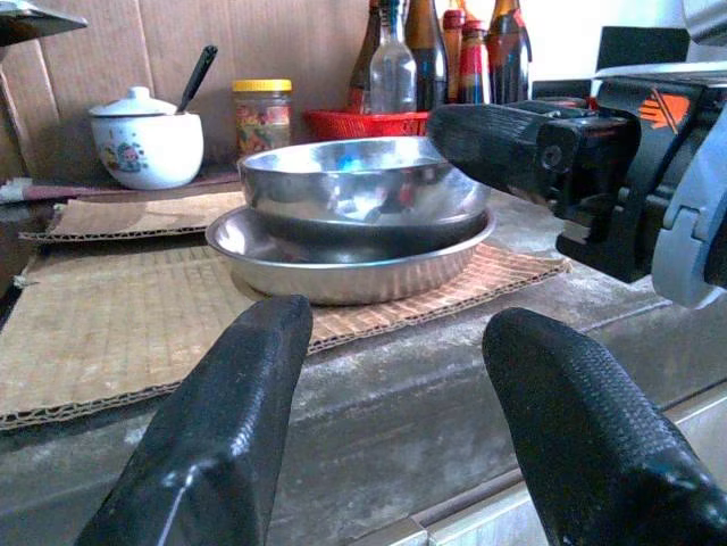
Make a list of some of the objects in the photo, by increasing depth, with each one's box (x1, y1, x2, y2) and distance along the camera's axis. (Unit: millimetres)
- metal bowl: [206, 208, 494, 305]; 209 mm
- brown cardboard sheet: [0, 245, 569, 430]; 213 mm
- metal bowl: [240, 136, 490, 253]; 213 mm
- brown cardboard sheet: [22, 191, 245, 243]; 374 mm
- black spoon: [176, 46, 218, 114]; 457 mm
- white ceramic pot: [90, 86, 203, 190]; 486 mm
- clear glass bottle: [370, 0, 417, 114]; 521 mm
- brown glass bottle: [406, 0, 448, 111]; 554 mm
- glass jar: [233, 80, 292, 158]; 562 mm
- brown glass bottle: [487, 0, 532, 105]; 572 mm
- brown glass bottle: [346, 0, 381, 114]; 579 mm
- red plastic basket: [304, 110, 428, 141]; 604 mm

